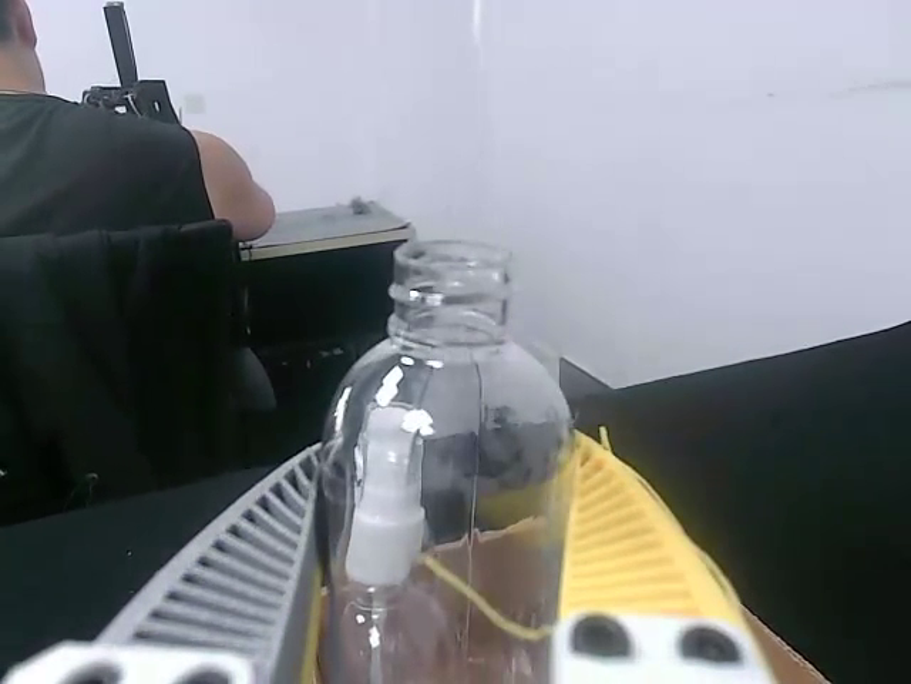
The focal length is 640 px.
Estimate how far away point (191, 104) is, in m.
1.622
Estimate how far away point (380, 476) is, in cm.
10.1
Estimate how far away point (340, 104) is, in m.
1.640
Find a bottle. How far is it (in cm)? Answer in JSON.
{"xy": [447, 445], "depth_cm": 10.0}
